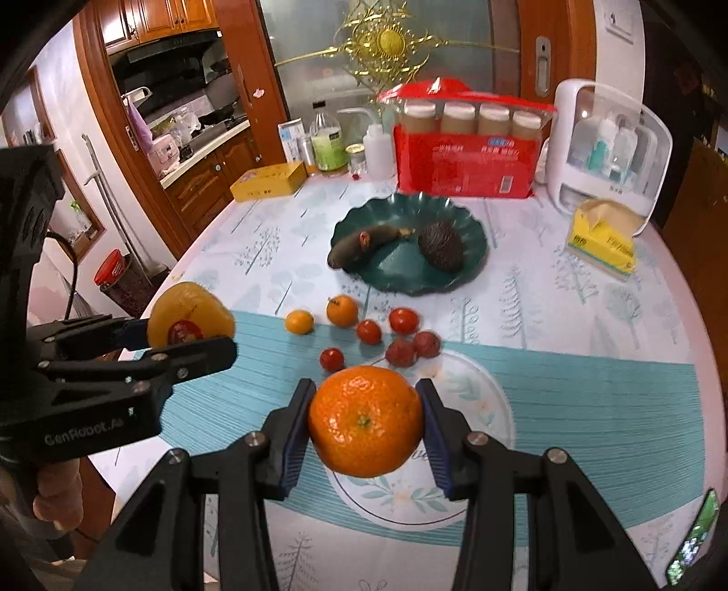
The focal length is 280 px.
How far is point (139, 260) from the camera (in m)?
1.15
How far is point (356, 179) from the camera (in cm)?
59.4
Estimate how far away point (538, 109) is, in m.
0.32
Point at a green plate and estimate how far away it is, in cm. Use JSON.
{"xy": [398, 267], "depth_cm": 39.3}
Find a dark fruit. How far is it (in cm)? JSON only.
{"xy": [441, 245], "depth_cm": 34.6}
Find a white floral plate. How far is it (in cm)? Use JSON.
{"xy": [403, 499], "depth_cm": 22.0}
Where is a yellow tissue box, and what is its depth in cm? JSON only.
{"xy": [279, 179], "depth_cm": 56.5}
